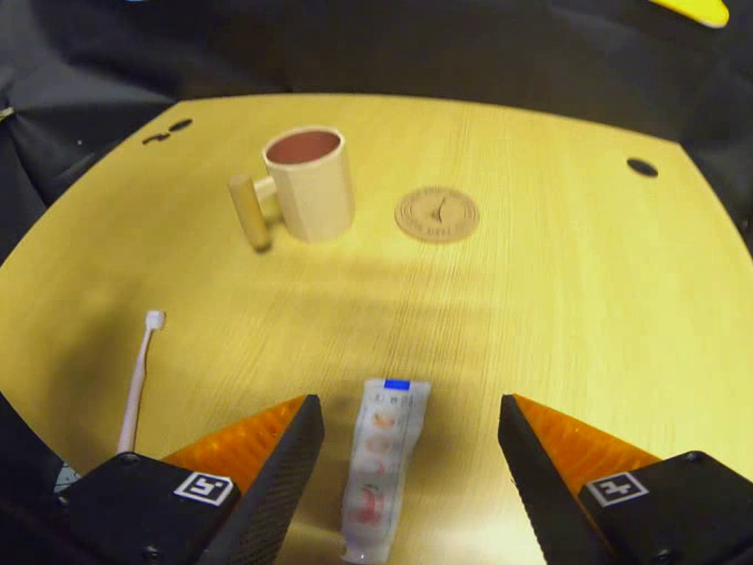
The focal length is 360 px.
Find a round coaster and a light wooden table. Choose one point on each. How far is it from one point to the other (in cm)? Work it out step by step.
Round coaster: at (437, 213), depth ≈ 39.6 cm
Light wooden table: at (588, 303), depth ≈ 30.0 cm
Difference across the image ≈ 17.0 cm
Depth difference = 39.6 - 30.0 = 9.6 cm
Total distance = √(difference across the image² + depth difference²) = √(17.0² + 9.6²) = 19.5 cm
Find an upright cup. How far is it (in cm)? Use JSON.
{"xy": [309, 182], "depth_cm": 30.1}
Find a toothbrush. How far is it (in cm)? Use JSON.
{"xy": [138, 379], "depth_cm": 22.9}
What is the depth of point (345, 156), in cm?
31.5
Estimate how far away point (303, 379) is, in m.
0.25
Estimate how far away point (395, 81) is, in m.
0.57
